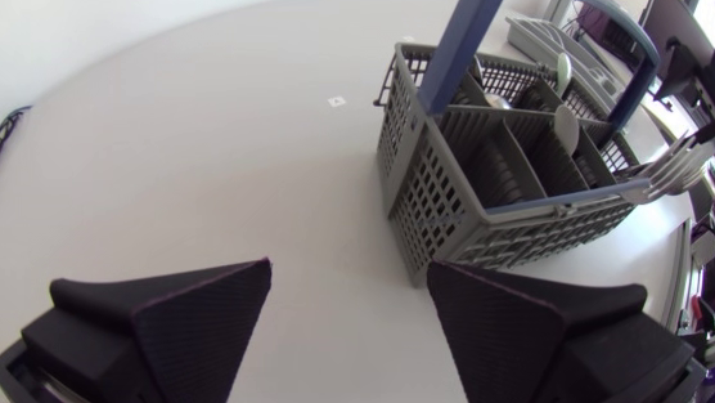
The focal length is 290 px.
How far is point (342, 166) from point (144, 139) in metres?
0.233

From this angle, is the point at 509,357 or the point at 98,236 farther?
the point at 98,236

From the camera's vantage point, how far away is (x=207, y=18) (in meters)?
0.439

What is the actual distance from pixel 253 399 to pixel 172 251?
135 mm

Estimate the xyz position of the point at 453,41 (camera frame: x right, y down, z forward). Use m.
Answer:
(0.054, -0.088, 0.138)

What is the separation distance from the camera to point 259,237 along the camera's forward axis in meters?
0.226

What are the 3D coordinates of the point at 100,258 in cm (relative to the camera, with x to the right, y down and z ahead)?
(-23.5, 5.6, 18.8)

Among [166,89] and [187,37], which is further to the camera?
[187,37]

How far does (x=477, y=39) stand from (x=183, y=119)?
1.017 ft

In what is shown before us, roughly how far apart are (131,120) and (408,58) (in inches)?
13.14

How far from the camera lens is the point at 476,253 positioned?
170 millimetres

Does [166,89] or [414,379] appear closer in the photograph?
[414,379]

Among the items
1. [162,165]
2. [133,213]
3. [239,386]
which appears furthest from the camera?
[162,165]

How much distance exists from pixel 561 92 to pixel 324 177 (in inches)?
11.35

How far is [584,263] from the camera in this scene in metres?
0.247

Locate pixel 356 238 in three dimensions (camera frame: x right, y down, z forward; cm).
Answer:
(0.0, 3.0, 23.7)

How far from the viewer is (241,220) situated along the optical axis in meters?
0.232

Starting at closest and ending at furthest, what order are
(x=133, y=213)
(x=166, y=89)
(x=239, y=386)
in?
(x=239, y=386) < (x=133, y=213) < (x=166, y=89)

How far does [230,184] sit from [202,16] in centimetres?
44.8

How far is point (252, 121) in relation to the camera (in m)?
0.293

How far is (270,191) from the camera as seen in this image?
25.0 cm

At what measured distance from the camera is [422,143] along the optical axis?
0.180 metres

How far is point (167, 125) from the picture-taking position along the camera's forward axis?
0.913 feet
